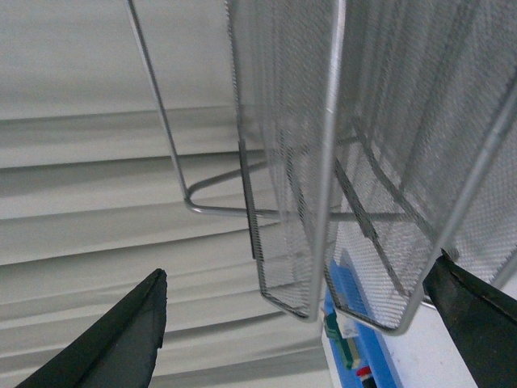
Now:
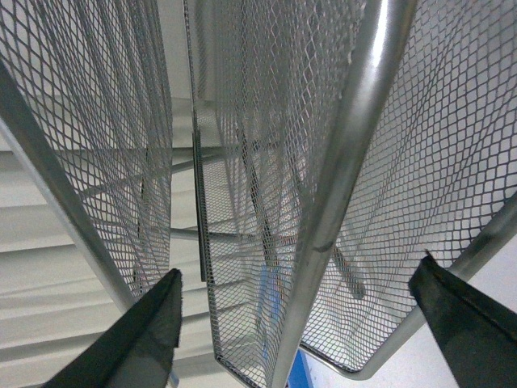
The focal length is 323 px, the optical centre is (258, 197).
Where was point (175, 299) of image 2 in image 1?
on the gripper
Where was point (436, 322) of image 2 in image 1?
on the gripper
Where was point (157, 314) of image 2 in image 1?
on the gripper
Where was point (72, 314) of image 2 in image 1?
hidden
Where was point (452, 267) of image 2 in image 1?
on the gripper
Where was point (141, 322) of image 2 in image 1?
on the gripper
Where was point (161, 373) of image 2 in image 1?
on the gripper
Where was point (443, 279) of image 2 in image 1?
on the gripper
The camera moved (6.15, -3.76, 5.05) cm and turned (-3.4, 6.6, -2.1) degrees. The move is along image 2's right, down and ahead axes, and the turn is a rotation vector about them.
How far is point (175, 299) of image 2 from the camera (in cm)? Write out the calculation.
Match in image 1: it moves with the camera, so can't triangulate
Depth ≈ 9.8 cm
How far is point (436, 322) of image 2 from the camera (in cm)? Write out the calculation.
Match in image 1: it moves with the camera, so can't triangulate
Depth ≈ 9.1 cm
